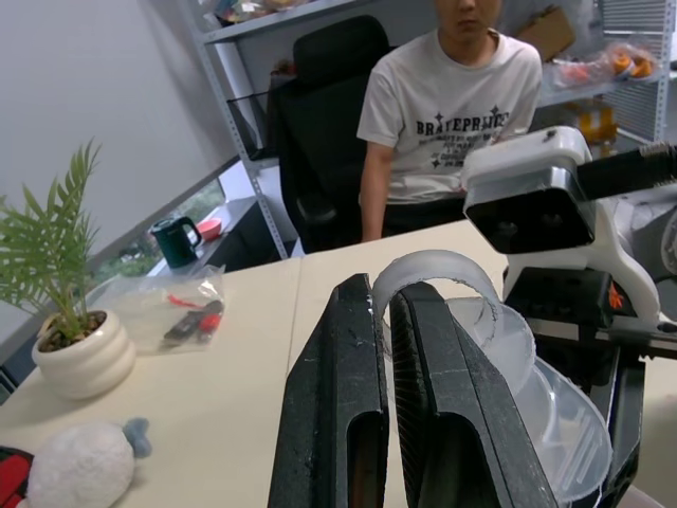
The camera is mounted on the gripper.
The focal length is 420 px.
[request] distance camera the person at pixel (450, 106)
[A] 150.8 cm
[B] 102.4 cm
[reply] [B] 102.4 cm
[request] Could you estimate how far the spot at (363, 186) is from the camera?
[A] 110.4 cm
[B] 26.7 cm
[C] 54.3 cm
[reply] [A] 110.4 cm
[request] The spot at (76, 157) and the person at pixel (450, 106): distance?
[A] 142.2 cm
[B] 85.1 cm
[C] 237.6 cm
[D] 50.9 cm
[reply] [B] 85.1 cm
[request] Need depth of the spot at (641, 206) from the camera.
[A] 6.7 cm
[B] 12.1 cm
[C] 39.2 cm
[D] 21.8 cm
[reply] [D] 21.8 cm
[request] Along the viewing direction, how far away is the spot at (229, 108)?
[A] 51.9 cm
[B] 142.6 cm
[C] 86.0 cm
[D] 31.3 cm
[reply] [B] 142.6 cm
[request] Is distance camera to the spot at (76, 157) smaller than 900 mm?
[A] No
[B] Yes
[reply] [B] Yes
